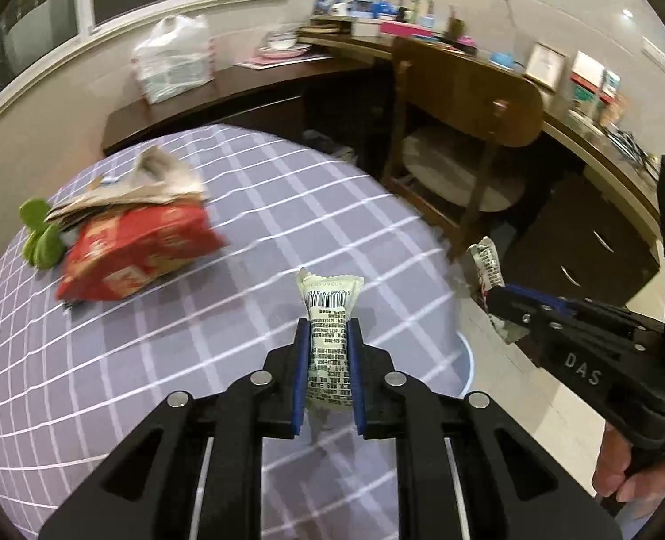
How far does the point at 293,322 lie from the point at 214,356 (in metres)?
0.051

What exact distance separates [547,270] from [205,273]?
2.846ft

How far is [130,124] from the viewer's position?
503mm

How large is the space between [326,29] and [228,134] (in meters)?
0.872

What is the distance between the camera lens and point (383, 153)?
44.74 inches

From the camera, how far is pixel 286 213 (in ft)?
0.684

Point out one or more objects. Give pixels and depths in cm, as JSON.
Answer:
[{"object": "pale snack wrapper", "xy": [330, 335], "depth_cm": 11.3}, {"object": "checked counter", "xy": [239, 234], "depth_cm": 19.4}]

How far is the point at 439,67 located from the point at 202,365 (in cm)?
68.0

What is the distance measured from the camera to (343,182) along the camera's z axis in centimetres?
23.4

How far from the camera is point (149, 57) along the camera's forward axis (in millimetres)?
466

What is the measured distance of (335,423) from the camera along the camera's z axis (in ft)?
0.405

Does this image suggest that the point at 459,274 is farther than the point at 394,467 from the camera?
Yes

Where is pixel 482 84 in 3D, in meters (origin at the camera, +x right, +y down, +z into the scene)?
(0.315, -0.381, 0.405)

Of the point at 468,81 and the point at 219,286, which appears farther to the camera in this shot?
the point at 468,81

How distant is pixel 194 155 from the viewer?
0.263m

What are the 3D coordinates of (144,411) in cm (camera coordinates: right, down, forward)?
(-10.9, 8.5, 11.5)

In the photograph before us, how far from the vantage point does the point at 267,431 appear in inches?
2.54

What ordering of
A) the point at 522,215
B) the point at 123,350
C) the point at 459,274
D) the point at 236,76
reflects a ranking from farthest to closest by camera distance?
the point at 522,215 → the point at 459,274 → the point at 236,76 → the point at 123,350
